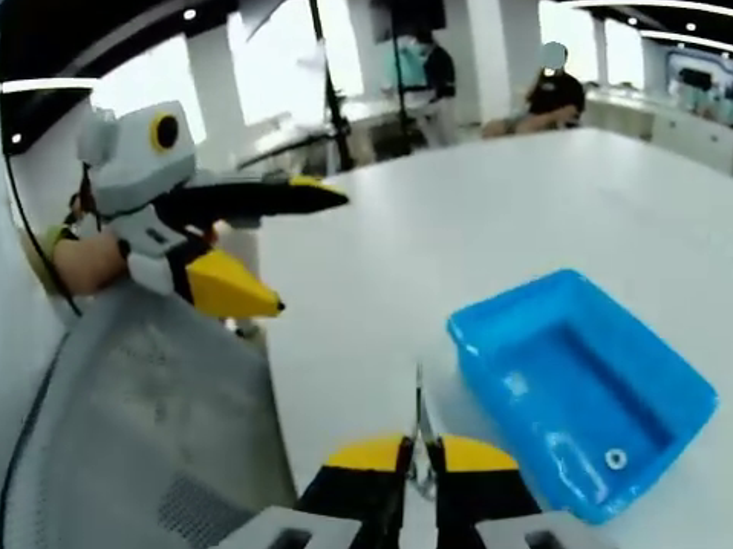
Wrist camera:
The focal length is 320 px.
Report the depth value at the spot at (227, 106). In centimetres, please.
344.9 centimetres
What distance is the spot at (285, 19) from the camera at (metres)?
2.998 metres
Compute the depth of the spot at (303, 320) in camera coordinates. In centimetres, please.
33.5 centimetres
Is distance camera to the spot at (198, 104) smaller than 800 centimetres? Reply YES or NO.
YES
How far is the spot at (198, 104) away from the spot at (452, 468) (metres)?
4.488 metres
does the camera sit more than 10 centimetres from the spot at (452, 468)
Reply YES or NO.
NO
